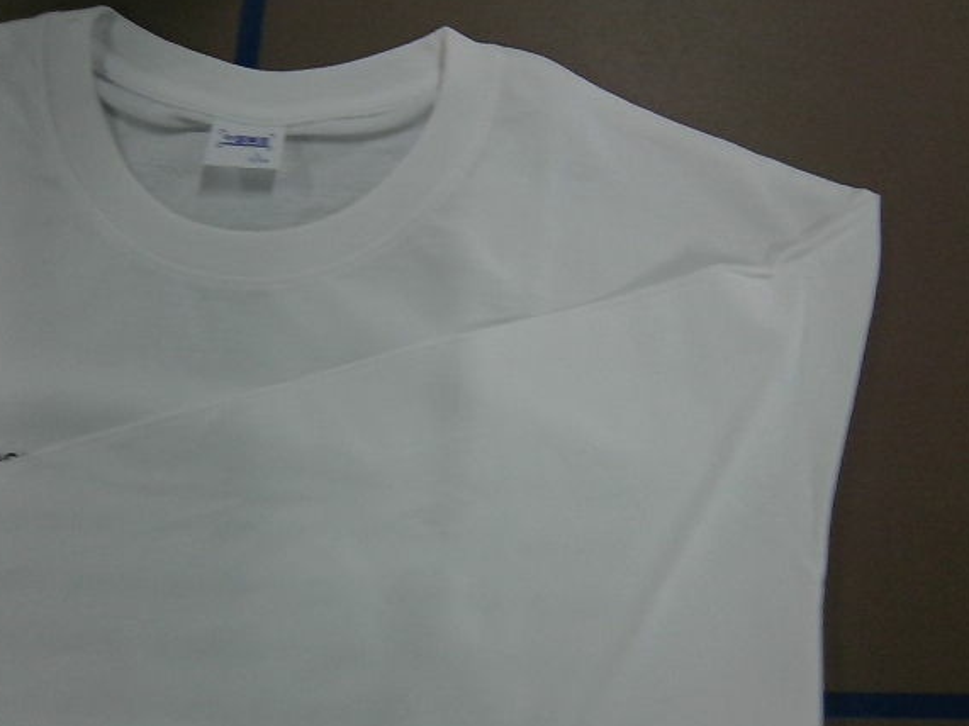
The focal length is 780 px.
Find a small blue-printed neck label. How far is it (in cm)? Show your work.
Pixel: (246, 146)
Opposite edges: (207, 143), (280, 148)
Span in pixels = √((280 − 207)² + (148 − 143)²) = 73 px
Physical span ≈ 3.1 cm
Distance from the camera = focal length × physical span / span in pixels = 780 × 3.1 / 73 = 33.1 cm
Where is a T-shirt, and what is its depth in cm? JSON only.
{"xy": [386, 401], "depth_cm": 32.4}
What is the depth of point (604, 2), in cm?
35.9
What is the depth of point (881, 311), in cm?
34.3
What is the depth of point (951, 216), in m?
0.352
